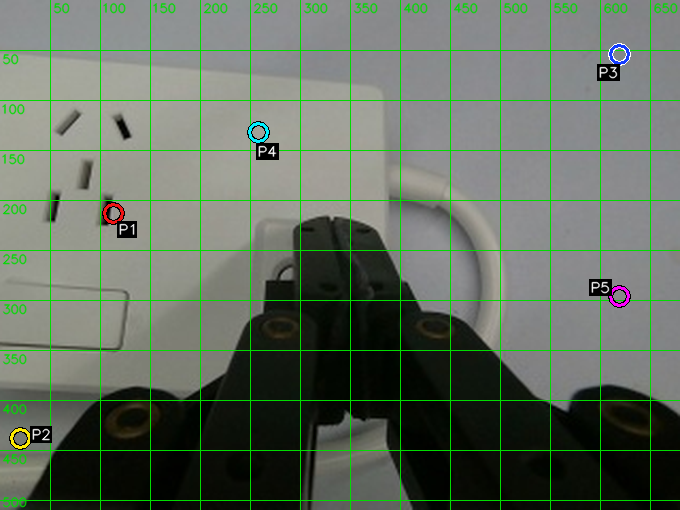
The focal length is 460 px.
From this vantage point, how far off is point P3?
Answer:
Around 17.8 centimetres
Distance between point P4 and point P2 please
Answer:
Around 10.2 centimetres
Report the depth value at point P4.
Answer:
Around 12.1 centimetres
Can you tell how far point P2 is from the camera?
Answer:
Around 11.3 centimetres
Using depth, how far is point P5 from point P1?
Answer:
Around 15.0 centimetres
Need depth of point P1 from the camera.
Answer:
Around 10.8 centimetres
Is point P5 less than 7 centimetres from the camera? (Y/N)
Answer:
N
